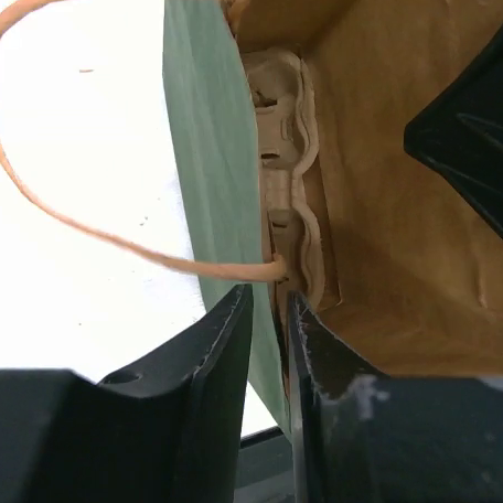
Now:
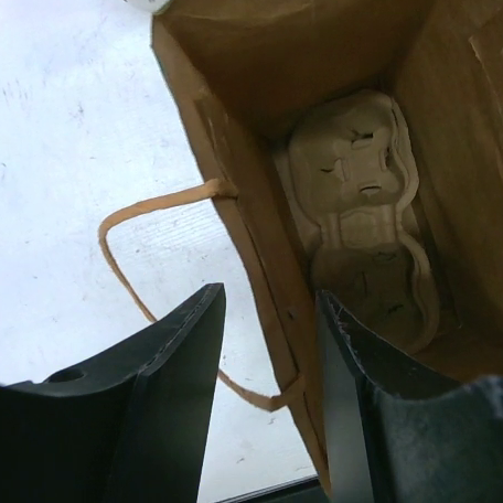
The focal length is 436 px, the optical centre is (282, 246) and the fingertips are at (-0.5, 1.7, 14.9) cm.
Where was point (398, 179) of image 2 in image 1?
[297, 147]
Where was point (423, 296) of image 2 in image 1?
[310, 267]
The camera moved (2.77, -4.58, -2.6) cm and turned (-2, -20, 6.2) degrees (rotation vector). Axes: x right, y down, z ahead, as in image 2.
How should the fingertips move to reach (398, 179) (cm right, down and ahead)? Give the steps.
Same point in image 1: (297, 147)
Lens distortion: small
With the camera's turn undone = (297, 147) rotated by (2, 20, -6.2) degrees = (445, 113)
Disparity in y = 113 - 179 = -66 px
Pixels from centre = 113 - 246 = -133 px
Depth = (focal length * move down - pixels from centre * move ahead) / disparity = (436 * (-4.58) - (-133) * (-2.6)) / (-66) = (-1996.88 - 345.8) / (-66) = -2342.68 / (-66) = 35.5 cm
Right of the camera = (x - centre x) * depth / focal length = (398 - 282) * 35.5 / 436 = 9.4 cm
Down from the camera = (y - centre y) * depth / focal length = (179 - 246) * 35.5 / 436 = -5.5 cm
Offset = (right, down, depth) - fingertips = (9.4, -5.5, 35.5) - (-0.5, 1.7, 14.9) = (9.9, -7.2, 20.6) cm
Between the fingers? no
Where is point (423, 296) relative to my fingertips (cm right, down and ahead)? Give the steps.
Same point in image 1: (310, 267)
Lens distortion: small
With the camera's turn undone = (310, 267) rotated by (2, 20, -6.2) degrees = (474, 241)
Disparity in y = 241 - 296 = -55 px
Pixels from centre = 241 - 246 = -5 px
Depth = (focal length * move down - pixels from centre * move ahead) / disparity = (436 * (-4.58) - (-5) * (-2.6)) / (-55) = (-1996.88 - 13) / (-55) = -2009.88 / (-55) = 36.5 cm
Right of the camera = (x - centre x) * depth / focal length = (423 - 282) * 36.5 / 436 = 11.8 cm
Down from the camera = (y - centre y) * depth / focal length = (296 - 246) * 36.5 / 436 = 4.2 cm
Offset = (right, down, depth) - fingertips = (11.8, 4.2, 36.5) - (-0.5, 1.7, 14.9) = (12.3, 2.5, 21.6) cm
Between the fingers? no
